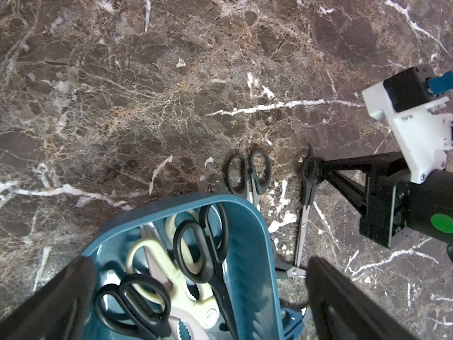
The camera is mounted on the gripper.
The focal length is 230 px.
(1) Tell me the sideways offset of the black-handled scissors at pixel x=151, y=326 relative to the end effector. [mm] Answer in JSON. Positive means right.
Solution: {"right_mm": -42}
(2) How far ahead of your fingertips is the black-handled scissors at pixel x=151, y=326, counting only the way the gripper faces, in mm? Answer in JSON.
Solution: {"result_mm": 47}
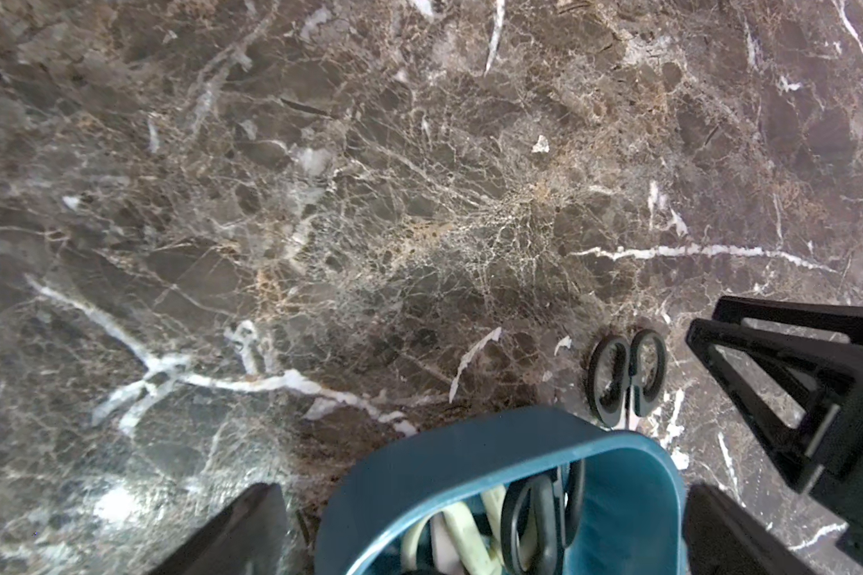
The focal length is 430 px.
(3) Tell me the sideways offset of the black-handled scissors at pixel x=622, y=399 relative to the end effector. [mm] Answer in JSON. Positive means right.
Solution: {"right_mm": 82}
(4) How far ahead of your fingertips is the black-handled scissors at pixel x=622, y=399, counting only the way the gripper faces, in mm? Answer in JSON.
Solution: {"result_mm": 131}
